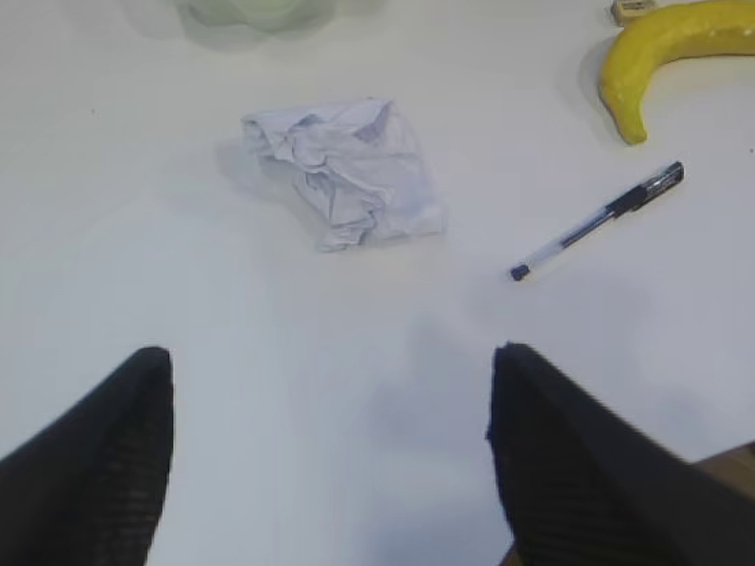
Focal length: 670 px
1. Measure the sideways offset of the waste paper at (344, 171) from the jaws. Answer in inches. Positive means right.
+0.4
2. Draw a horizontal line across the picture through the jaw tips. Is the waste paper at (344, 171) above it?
yes
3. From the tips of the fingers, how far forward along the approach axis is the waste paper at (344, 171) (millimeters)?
282
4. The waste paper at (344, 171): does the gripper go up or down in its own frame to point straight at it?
down
